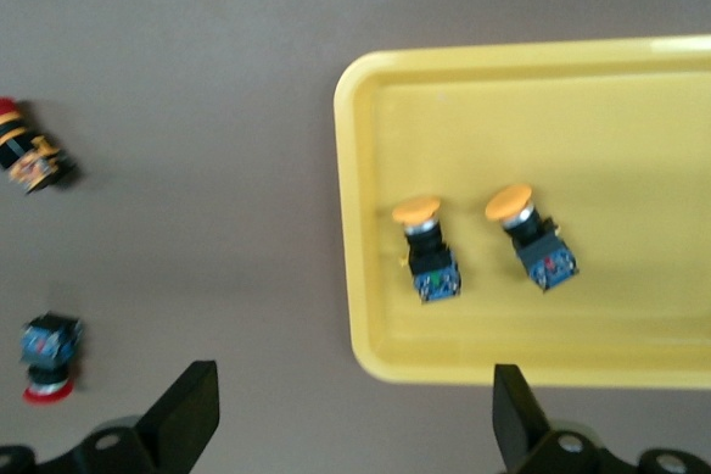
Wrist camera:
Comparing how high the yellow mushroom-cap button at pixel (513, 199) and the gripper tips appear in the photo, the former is higher.
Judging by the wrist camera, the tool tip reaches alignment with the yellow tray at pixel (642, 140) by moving up.
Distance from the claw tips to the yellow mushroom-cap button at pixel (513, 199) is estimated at 22.1 cm.
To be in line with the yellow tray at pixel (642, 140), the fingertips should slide 20.1 cm to the right.
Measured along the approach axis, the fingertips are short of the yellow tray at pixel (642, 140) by 20.0 cm.
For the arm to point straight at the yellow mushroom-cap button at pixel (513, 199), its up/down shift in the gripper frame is 4.1 cm up.
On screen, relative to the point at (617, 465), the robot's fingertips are higher.
